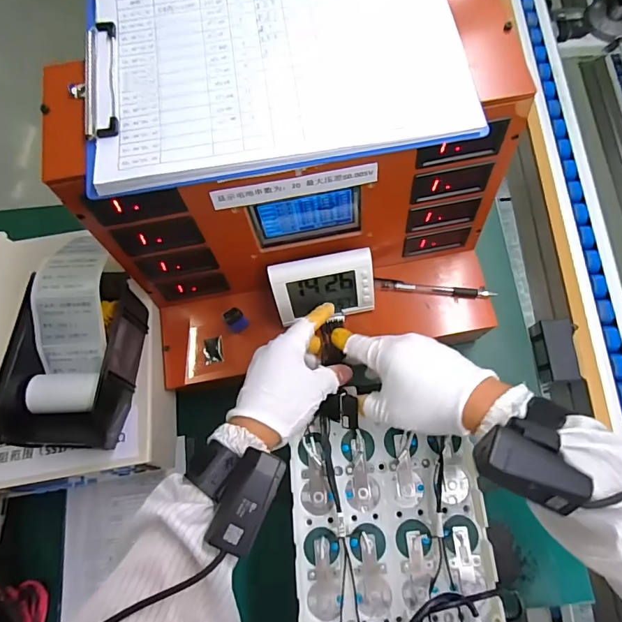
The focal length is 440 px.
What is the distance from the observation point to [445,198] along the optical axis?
17.72 inches

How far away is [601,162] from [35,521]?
145.8 cm

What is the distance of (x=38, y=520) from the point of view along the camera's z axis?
58.8cm

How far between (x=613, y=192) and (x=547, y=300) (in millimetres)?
744

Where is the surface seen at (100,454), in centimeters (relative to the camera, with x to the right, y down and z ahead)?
(-22.1, 15.1, 47.8)

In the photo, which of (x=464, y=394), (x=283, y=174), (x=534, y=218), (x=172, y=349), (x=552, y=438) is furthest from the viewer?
(x=534, y=218)

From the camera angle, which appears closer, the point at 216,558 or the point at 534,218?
the point at 216,558

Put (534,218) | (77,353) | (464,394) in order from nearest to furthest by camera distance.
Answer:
(464,394)
(77,353)
(534,218)

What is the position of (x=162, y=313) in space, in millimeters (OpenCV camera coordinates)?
(-181, 3, 547)

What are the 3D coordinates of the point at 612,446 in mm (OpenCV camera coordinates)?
(210, 94, 301)

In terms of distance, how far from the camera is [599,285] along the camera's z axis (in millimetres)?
605

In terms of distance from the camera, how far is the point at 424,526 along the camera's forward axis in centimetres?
40.9

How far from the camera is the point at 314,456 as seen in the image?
0.432 meters

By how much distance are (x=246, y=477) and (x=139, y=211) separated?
249mm

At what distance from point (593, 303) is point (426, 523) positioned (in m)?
0.396

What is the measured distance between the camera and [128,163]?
1.119 feet

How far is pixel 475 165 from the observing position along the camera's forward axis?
1.349ft

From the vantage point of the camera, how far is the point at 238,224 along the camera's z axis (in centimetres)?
43.6

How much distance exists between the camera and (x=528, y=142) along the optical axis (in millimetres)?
663

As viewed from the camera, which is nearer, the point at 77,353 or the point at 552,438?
the point at 552,438

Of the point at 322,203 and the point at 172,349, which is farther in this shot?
the point at 172,349

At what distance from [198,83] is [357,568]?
44.3 centimetres

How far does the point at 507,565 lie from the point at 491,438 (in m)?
0.346
